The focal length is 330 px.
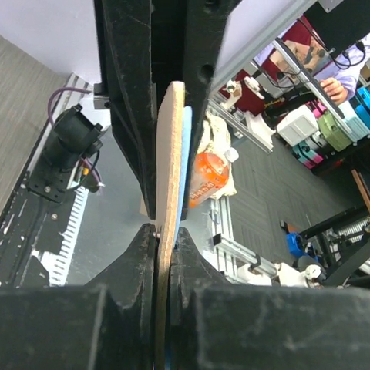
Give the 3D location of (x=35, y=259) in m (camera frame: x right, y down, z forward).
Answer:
(-0.243, 0.121, 0.527)

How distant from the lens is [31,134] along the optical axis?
2.165 ft

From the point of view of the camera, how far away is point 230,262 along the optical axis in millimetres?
912

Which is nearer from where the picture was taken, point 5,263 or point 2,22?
point 5,263

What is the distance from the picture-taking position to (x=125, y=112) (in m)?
0.19

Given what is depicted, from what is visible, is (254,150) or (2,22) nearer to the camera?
(2,22)

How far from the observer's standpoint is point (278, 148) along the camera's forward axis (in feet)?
15.33

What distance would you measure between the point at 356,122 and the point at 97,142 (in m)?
4.62

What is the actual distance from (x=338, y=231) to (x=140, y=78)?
413.3 cm

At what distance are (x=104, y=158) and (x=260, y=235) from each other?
2.38 meters

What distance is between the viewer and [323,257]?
3706 millimetres

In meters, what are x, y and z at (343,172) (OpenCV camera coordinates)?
(2.618, -0.210, 5.652)

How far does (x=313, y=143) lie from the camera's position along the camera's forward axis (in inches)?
189.03

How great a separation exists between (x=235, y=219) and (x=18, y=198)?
234.8 centimetres

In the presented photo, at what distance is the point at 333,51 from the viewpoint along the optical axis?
90.1cm

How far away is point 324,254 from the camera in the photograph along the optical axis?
373.2cm

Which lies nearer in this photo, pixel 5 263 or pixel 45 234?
pixel 5 263
